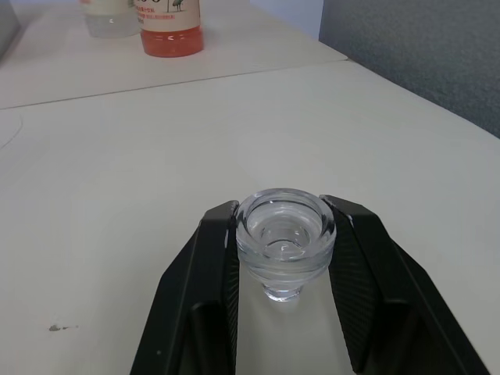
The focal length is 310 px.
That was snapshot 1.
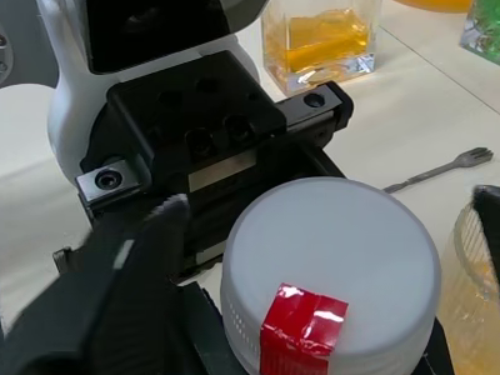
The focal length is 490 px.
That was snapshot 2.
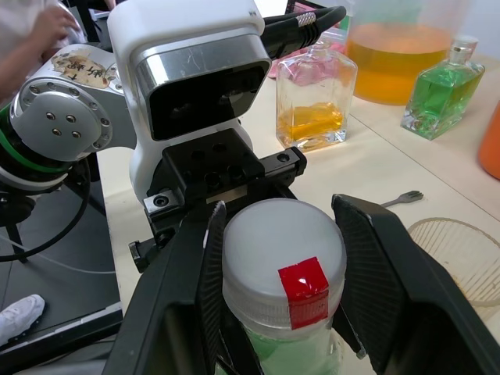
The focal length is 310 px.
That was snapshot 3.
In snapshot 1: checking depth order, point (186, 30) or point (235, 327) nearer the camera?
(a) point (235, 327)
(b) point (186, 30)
(a) point (235, 327)
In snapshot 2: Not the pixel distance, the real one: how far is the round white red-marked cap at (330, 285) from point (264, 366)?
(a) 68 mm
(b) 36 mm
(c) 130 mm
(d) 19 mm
(d) 19 mm
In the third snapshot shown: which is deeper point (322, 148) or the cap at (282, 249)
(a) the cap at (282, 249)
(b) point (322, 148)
(b) point (322, 148)
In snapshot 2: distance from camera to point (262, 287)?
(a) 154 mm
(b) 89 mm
(b) 89 mm
